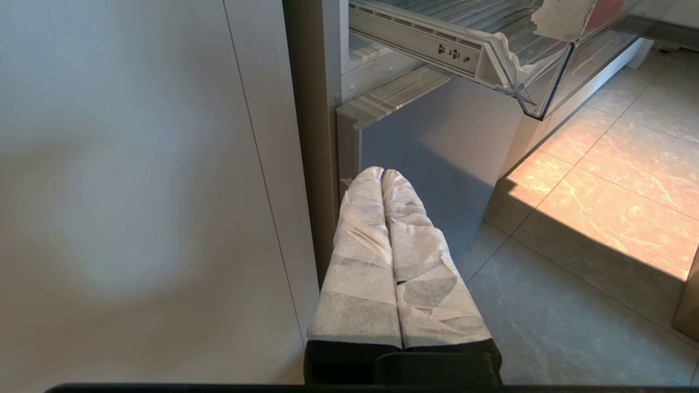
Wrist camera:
- What's the depth of the spot at pixel x=570, y=120 in this frame?
- I'd say 1824 mm.
- What is the distance between the spot at pixel x=462, y=212 and the spot at pixel x=614, y=114, measured point to point?
- Close to 1484 mm.
- I'm trying to figure out how much farther back the spot at pixel x=614, y=114 is than the spot at pixel x=450, y=121. Any idea?
- The spot at pixel x=614, y=114 is farther by 1229 mm.
- Distance from the spot at pixel x=326, y=58 to the spot at pixel x=34, y=309?
- Close to 401 mm.
- For this image, determine the depth of the spot at pixel x=84, y=247.
- Roughly 354 mm.
- Tell me if the spot at pixel x=326, y=58 is beyond 200 mm from the camera.
- Yes.
- How far into the scene is the spot at pixel x=34, y=309, counting from the camera?
- Around 352 mm.
